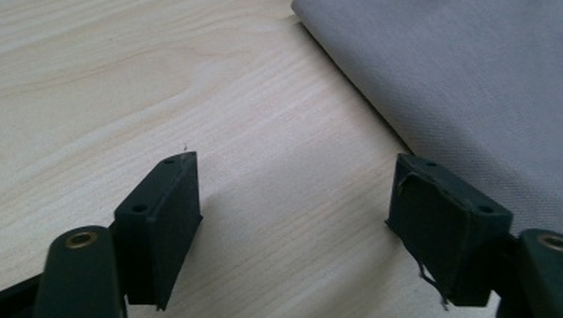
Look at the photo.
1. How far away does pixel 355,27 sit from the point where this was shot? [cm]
13 cm
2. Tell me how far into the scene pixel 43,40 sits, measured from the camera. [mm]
141 mm
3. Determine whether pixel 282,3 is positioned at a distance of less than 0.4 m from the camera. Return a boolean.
true
